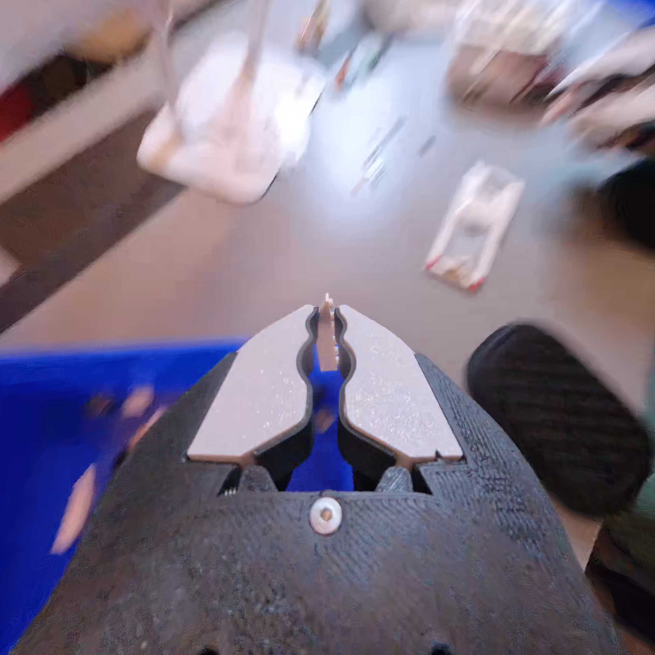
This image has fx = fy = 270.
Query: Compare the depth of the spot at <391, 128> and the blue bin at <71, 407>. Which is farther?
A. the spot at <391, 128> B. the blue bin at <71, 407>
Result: A
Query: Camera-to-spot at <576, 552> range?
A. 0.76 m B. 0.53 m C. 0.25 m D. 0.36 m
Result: C
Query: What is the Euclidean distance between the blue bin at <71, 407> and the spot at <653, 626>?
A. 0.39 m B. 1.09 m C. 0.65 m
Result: C
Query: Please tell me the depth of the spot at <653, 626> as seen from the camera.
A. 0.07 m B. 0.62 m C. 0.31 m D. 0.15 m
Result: C
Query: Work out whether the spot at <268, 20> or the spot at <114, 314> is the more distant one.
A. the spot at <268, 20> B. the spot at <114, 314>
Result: A
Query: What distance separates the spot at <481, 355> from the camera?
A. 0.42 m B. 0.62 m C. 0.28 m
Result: C
